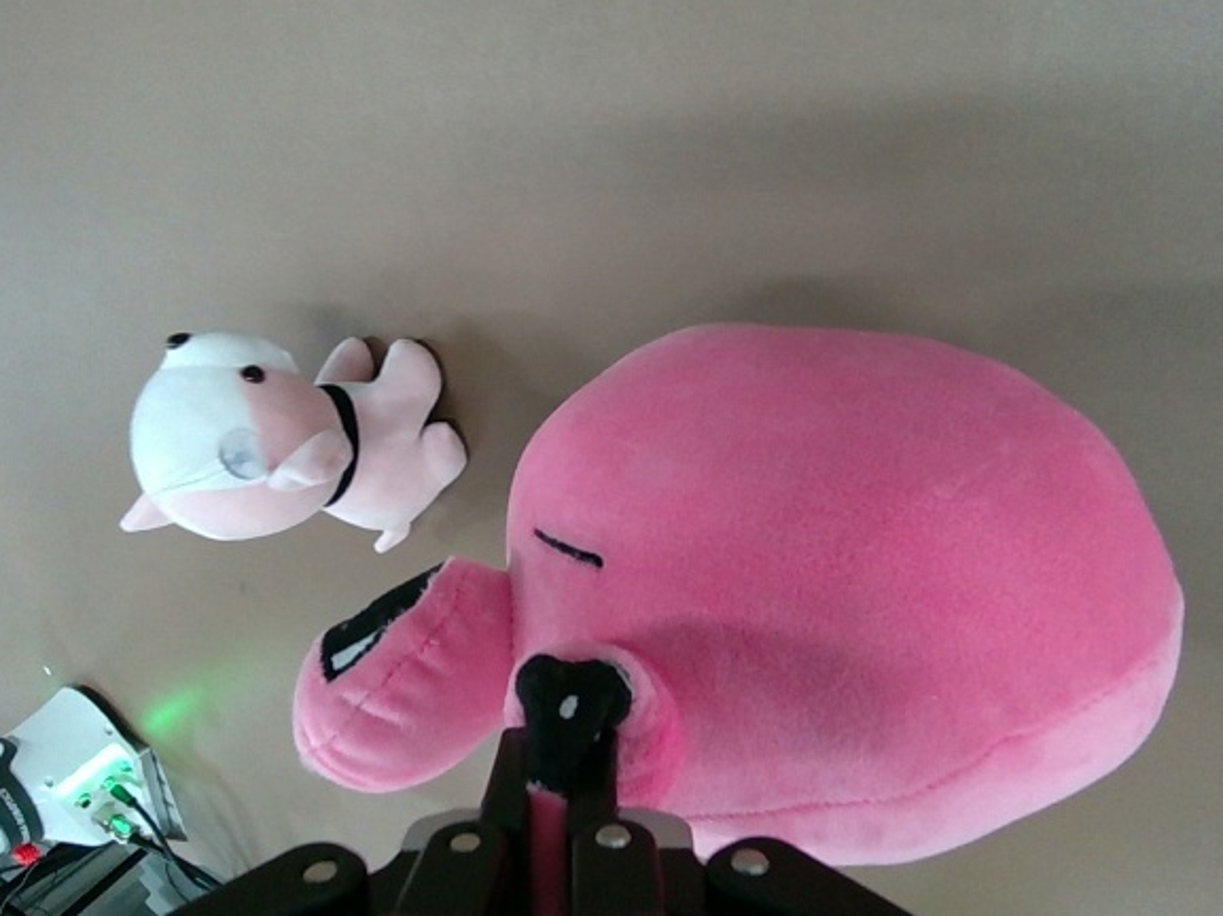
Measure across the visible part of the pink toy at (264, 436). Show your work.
Real span ≈ 18.5 cm
Edges: (132, 427), (462, 450)
Apparent span = √((462 − 132)² + (450 − 427)²) = 331 px
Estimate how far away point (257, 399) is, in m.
0.413
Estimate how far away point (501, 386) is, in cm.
50.3
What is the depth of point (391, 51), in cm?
44.6
